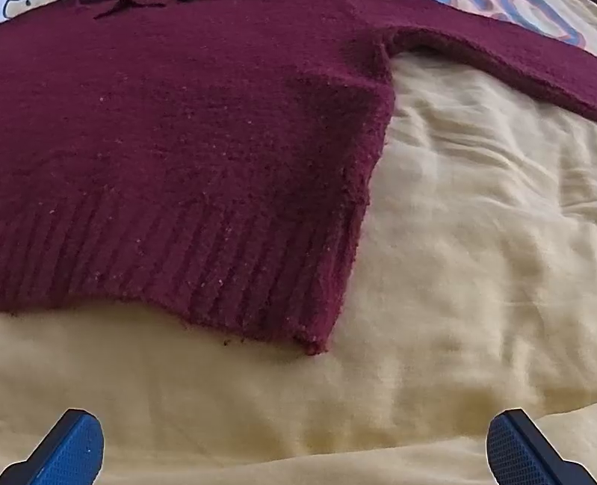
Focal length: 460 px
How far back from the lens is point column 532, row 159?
roughly 31.8 centimetres
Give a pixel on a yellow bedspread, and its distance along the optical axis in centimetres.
column 532, row 253, 25.9 centimetres
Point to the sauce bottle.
This image doesn't seem to have a sauce bottle in it.
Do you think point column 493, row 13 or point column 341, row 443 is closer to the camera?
point column 341, row 443
